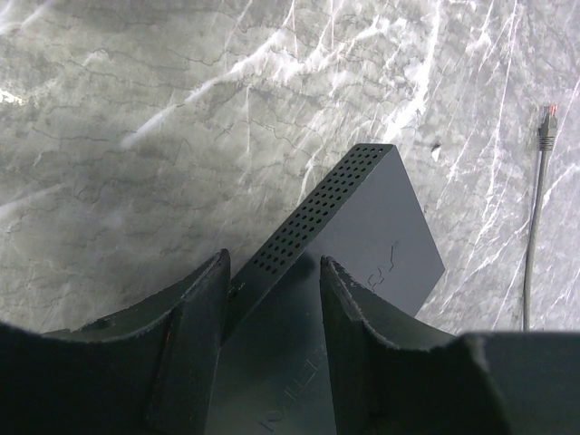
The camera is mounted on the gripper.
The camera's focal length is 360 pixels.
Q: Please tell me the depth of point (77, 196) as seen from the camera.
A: 11.7 cm
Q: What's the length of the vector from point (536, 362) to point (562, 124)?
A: 45.2 cm
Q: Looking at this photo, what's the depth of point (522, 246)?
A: 36.4 cm
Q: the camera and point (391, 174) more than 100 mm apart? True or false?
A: true
